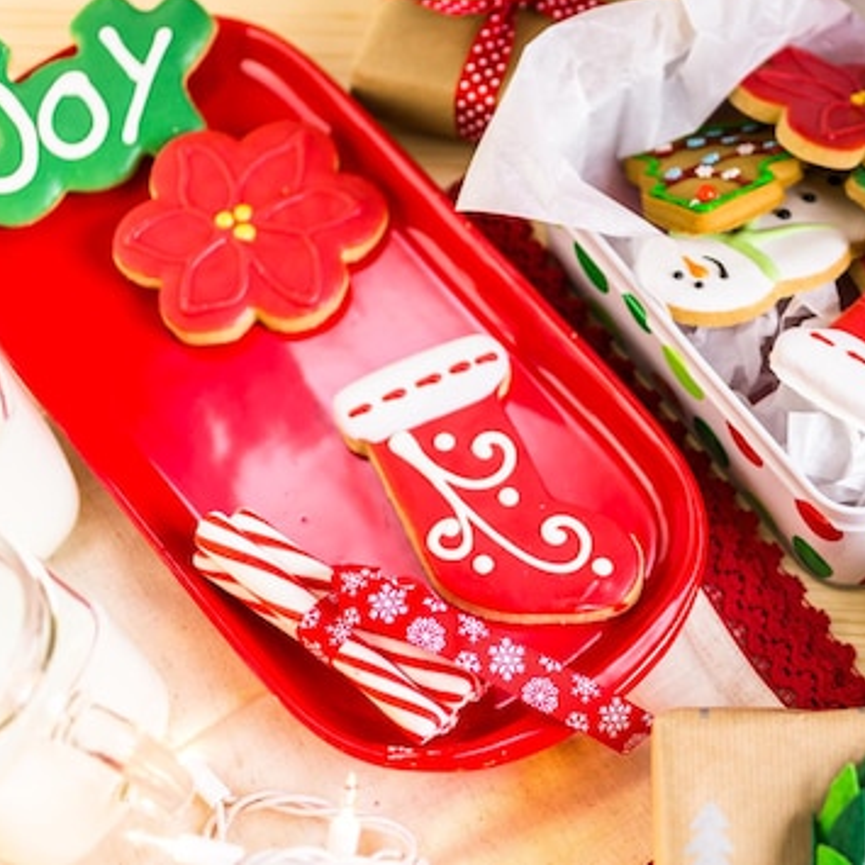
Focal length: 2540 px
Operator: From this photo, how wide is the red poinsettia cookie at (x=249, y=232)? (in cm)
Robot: 9.6 centimeters
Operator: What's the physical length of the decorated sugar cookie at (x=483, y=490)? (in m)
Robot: 0.110 meters
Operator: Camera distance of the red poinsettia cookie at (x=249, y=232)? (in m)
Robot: 0.893 meters
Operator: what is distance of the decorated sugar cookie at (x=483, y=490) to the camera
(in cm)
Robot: 84.7 centimeters
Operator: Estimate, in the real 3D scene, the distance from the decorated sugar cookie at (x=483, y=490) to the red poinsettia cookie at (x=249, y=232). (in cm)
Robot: 13.2 centimeters
